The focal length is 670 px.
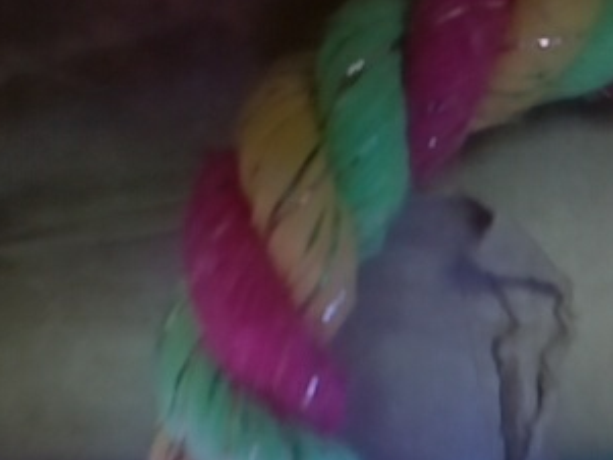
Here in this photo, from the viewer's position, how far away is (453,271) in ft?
0.248

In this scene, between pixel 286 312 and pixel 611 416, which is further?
pixel 611 416

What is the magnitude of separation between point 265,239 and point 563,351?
42 millimetres

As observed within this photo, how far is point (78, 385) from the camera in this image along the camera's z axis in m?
0.078

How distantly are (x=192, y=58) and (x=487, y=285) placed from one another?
0.041 m

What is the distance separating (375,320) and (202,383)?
0.089 ft

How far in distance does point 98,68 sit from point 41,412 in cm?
4.0

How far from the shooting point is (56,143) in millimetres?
75

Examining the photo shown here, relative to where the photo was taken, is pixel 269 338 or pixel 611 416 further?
pixel 611 416

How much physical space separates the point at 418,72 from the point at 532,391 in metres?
0.040

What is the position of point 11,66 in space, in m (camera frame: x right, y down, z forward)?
(-0.030, -0.017, 0.070)

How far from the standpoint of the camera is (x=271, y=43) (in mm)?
71

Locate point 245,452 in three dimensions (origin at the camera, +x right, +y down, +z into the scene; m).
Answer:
(-0.005, 0.018, 0.053)

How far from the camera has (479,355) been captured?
0.076 meters

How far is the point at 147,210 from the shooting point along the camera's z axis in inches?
3.03

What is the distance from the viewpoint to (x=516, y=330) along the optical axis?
76mm

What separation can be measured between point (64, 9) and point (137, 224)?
0.024m

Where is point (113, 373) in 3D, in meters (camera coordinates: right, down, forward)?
(-0.023, 0.017, 0.077)

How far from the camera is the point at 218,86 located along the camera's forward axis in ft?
0.239

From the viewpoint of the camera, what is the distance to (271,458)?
5.3cm
